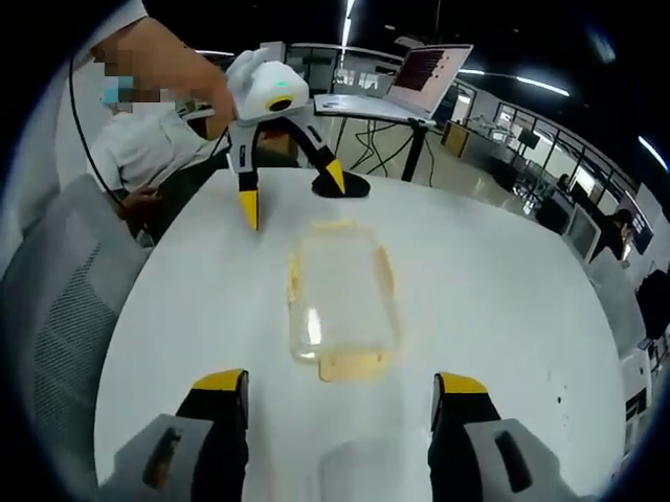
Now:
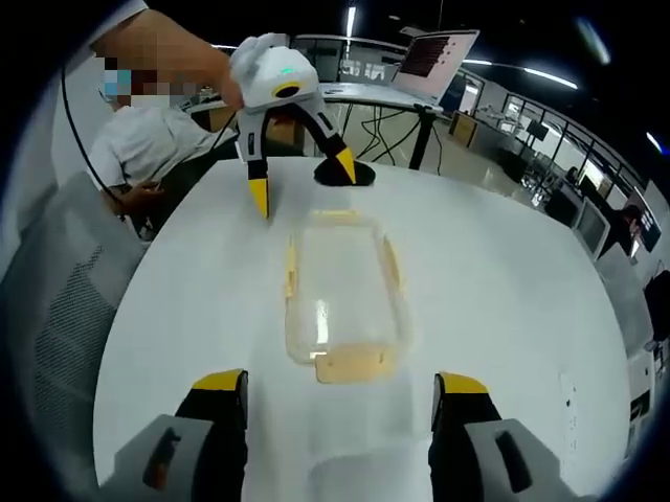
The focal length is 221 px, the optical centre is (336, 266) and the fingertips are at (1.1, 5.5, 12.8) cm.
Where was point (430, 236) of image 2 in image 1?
[423, 246]
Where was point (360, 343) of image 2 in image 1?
[358, 344]
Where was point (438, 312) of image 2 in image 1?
[431, 315]
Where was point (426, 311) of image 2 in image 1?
[420, 314]
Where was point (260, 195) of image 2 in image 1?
[250, 206]
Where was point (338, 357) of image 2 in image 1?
[339, 356]
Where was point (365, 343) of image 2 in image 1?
[363, 344]
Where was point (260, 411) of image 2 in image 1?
[261, 409]
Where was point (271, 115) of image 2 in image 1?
[262, 129]
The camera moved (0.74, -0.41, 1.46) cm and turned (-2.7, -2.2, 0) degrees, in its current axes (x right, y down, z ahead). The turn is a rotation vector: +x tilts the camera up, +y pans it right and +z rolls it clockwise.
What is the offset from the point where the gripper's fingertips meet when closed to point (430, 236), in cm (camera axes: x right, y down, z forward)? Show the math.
Same point in image 1: (423, 246)
Lens distortion: small
With the camera's turn undone = (423, 246) rotated by (2.7, 2.2, 0) degrees = (433, 235)
Disparity in x = 433 - 430 = 3 px, too small to triangulate
Estimated depth: about 28.8 cm
Right of the camera: about 13.2 cm
Down from the camera: about -4.1 cm
Offset = (right, down, depth) - fingertips = (13.2, -4.1, 28.8) - (1.1, 5.5, 12.8) = (12.1, -9.6, 16.0) cm
Between the fingers? no
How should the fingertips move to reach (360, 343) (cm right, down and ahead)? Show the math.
Same point in image 1: (358, 344)
Lens distortion: small
With the camera's turn undone = (358, 344) rotated by (2.7, 2.2, 0) degrees = (366, 333)
Disparity in y = 333 - 343 = -10 px
Pixels from centre = 333 - 266 = 67 px
Depth = (focal length * move down - pixels from centre * move ahead) / disparity = (221 * (-0.41) - 67 * 1.46) / (-10) = (-90.61 - 97.82) / (-10) = -188.43 / (-10) = 18.8 cm
Right of the camera: about 2.2 cm
Down from the camera: about 6.9 cm
Offset = (right, down, depth) - fingertips = (2.2, 6.9, 18.8) - (1.1, 5.5, 12.8) = (1.1, 1.4, 6.0) cm
Between the fingers? no
